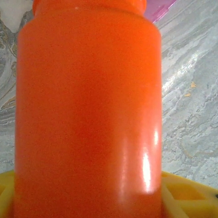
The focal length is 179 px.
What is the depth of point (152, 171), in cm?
6.1
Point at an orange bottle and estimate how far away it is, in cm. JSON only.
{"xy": [88, 114], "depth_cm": 5.5}
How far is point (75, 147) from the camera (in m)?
0.055
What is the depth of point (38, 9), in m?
0.068
